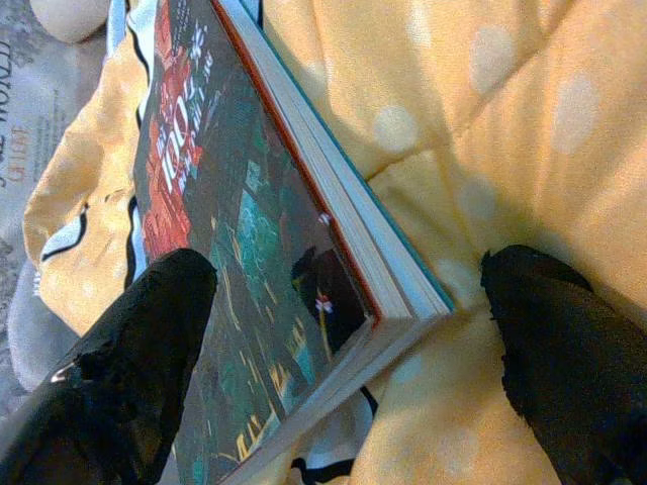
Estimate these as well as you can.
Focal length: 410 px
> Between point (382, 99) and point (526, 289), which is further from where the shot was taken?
point (382, 99)
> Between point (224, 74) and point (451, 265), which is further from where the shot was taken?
point (224, 74)
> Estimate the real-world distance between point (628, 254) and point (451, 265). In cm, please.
3.5
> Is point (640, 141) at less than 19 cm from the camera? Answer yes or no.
Yes.
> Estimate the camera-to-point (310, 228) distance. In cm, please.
9.2
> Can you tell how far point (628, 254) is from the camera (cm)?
8.2
